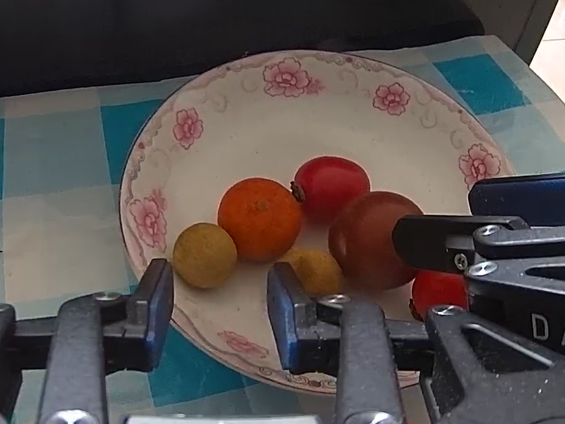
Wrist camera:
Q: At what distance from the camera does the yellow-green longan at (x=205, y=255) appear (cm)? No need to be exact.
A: 19 cm.
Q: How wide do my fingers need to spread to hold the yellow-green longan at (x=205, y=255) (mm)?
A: 26 mm.
